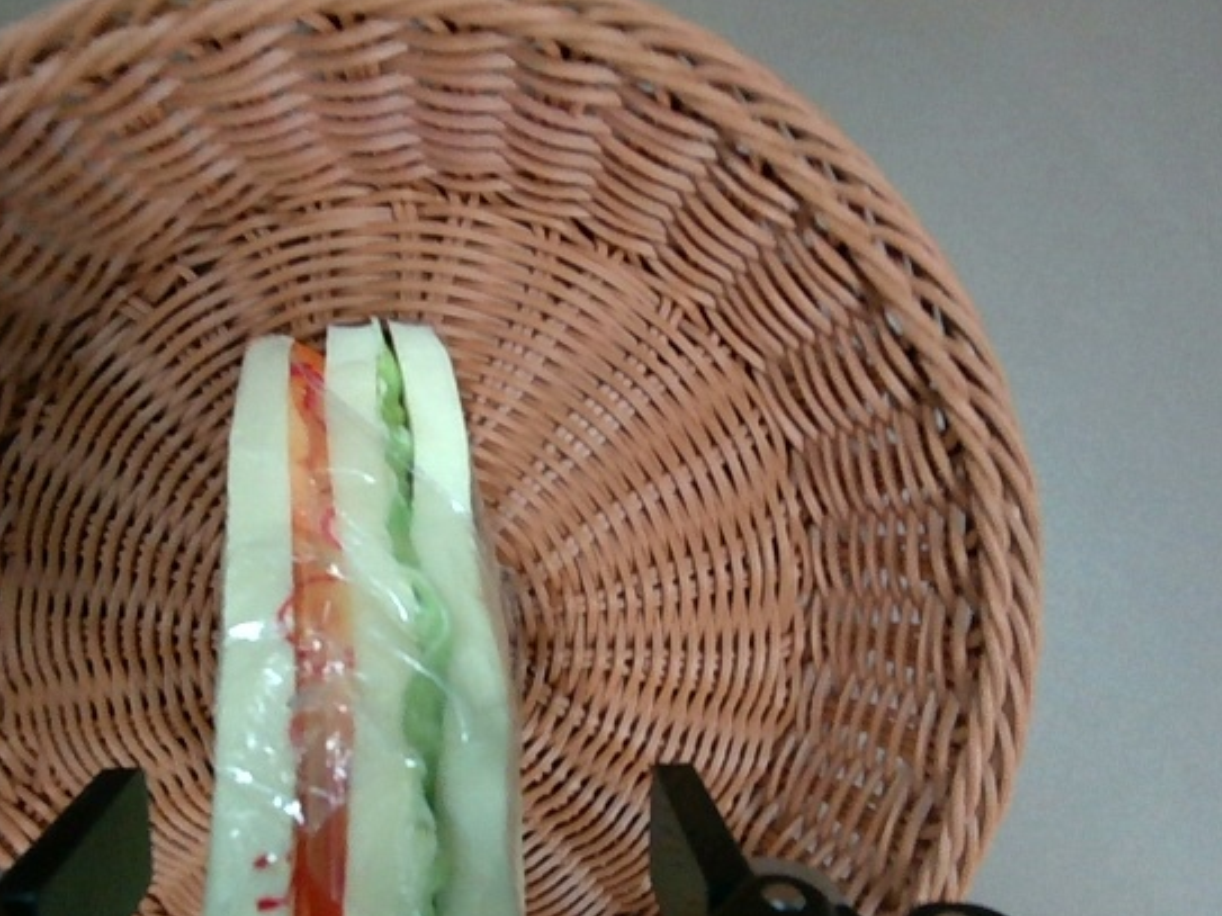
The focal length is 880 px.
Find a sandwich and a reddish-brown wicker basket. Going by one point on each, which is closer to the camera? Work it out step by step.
Sandwich: at (361, 683), depth: about 14.4 cm
Reddish-brown wicker basket: at (755, 388), depth: about 22.2 cm
Compare the depths: 14.4 < 22.2
Closer to the camera: sandwich
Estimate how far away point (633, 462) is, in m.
0.225
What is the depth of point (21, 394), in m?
0.217
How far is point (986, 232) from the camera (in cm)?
22.9
